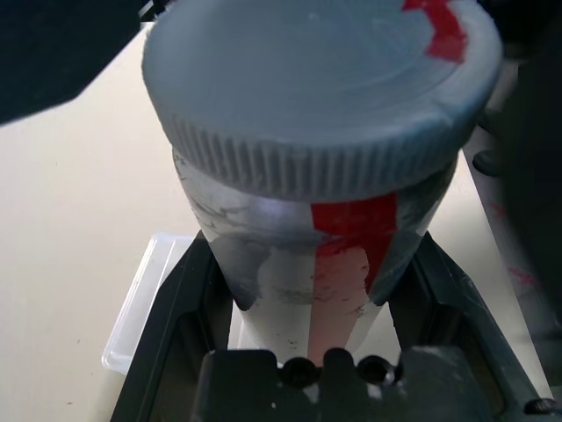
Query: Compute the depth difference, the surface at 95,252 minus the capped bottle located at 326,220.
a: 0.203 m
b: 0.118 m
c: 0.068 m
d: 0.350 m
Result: a
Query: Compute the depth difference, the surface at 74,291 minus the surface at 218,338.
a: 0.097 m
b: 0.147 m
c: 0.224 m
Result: b
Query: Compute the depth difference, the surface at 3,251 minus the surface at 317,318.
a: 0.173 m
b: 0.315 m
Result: a
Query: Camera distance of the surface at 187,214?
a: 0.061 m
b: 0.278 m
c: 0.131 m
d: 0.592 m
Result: b
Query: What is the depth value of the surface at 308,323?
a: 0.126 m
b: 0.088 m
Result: b
